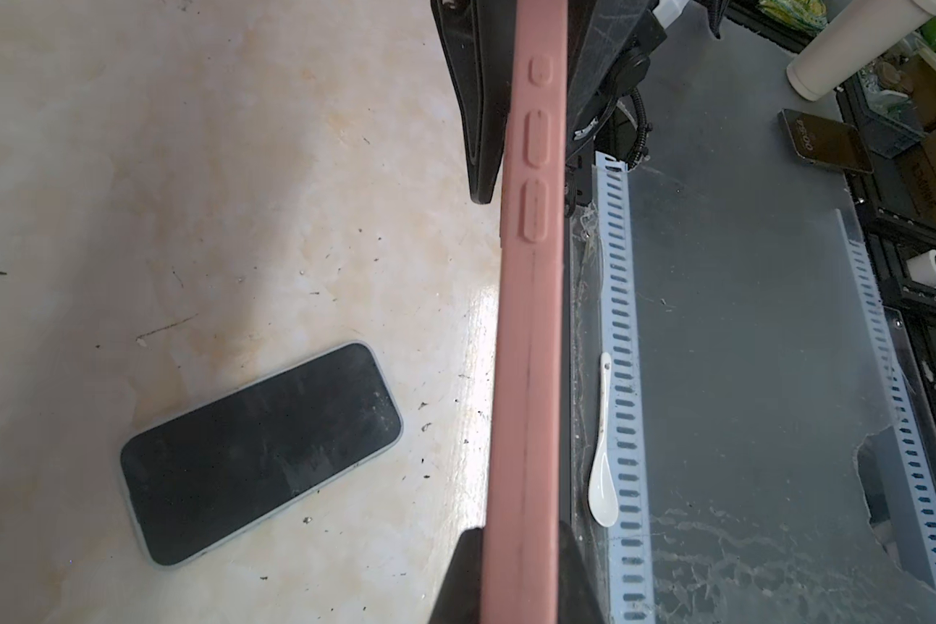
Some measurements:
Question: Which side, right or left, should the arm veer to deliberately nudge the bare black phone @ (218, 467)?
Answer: left

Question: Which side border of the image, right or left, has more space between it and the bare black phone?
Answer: right

